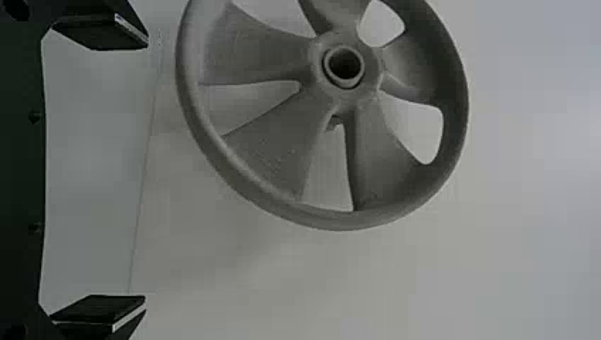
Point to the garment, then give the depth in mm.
I can't tell, because I don't see any garment.
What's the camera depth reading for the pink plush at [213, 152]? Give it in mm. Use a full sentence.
I'd need a view that shows the pink plush, and this one doesn't.
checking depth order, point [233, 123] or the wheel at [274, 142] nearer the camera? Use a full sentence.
Of point [233, 123] and the wheel at [274, 142], the camera is closer to the wheel at [274, 142].
